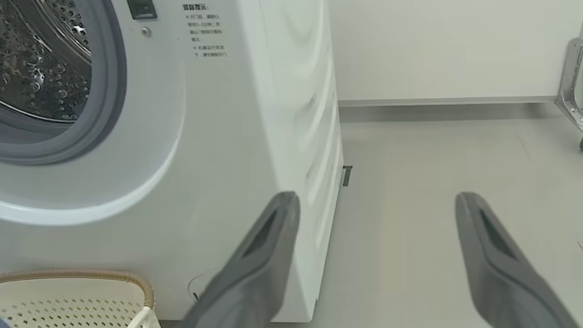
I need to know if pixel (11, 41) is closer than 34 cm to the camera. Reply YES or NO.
NO.
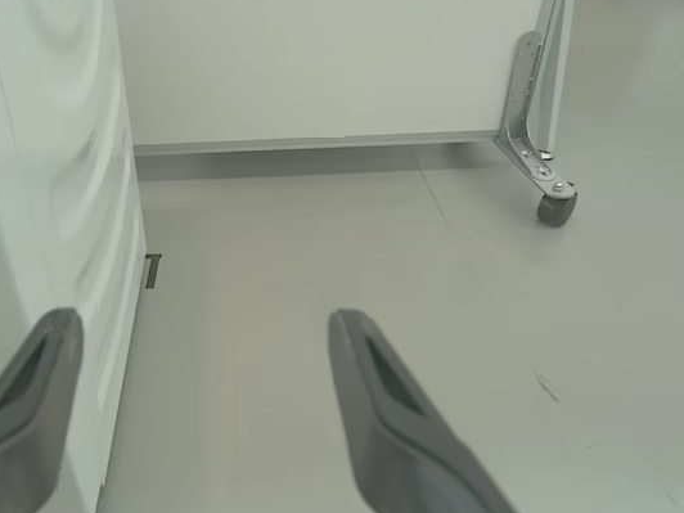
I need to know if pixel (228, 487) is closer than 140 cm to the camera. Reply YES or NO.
YES.
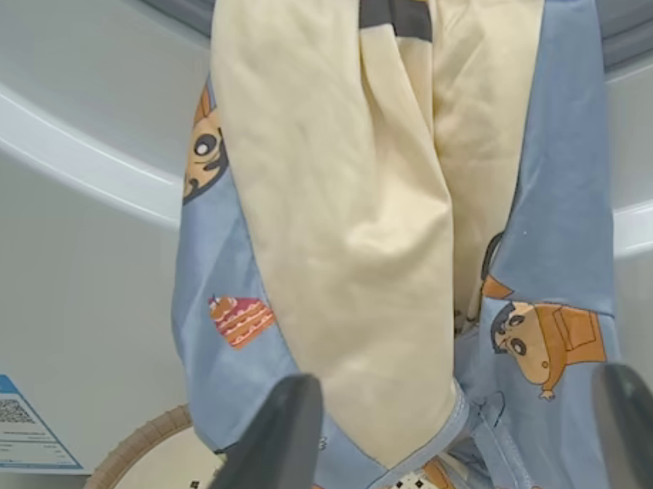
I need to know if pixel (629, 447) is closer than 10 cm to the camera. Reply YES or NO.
YES.
